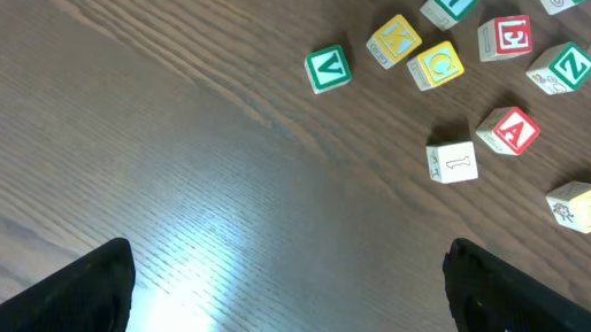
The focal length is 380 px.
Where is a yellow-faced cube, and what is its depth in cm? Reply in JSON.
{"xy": [393, 41], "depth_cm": 30.3}
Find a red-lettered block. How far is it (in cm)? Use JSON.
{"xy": [508, 130], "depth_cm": 30.0}
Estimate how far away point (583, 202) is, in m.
0.297
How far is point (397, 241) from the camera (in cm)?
33.0
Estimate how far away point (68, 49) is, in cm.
33.8
